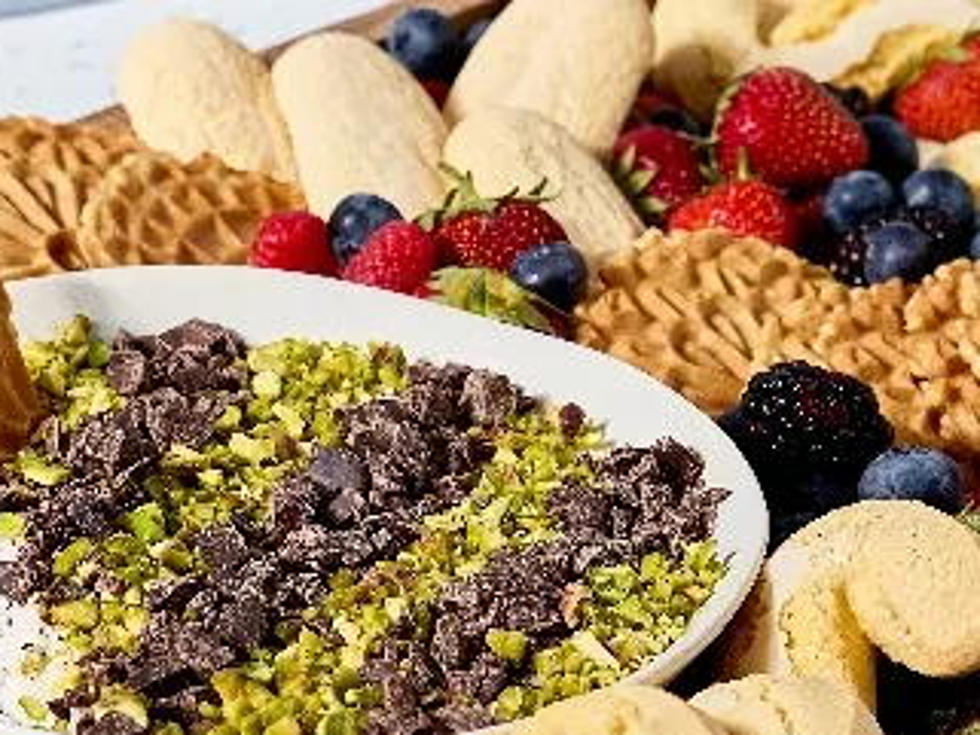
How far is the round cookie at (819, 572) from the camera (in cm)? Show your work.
Edges: (917, 505), (868, 708)
Actual size ≈ 3.4 cm
Size in pixels = √((917 - 868)² + (708 - 505)²) = 209 px
Focal length ≈ 3790 px
Depth = focal length × actual size / size in pixels = 3790 × 3.4 / 209 = 61.7 cm
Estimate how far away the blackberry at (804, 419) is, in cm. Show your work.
Edges: (736, 419), (886, 419)
Actual size ≈ 2.6 cm
Size in pixels = 886 - 736 = 150 px
Depth = focal length × actual size / size in pixels = 3790 × 2.6 / 150 = 65.7 cm
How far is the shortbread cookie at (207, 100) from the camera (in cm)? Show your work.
Edges: (120, 102), (276, 102)
Actual size ≈ 3.4 cm
Size in pixels = 276 - 120 = 156 px
Depth = focal length × actual size / size in pixels = 3790 × 3.4 / 156 = 82.6 cm
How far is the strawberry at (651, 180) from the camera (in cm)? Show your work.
Edges: (628, 129), (686, 201)
Actual size ≈ 2.0 cm
Size in pixels = √((686 - 628)² + (201 - 129)²) = 92 px
Depth = focal length × actual size / size in pixels = 3790 × 2.0 / 92 = 82.4 cm
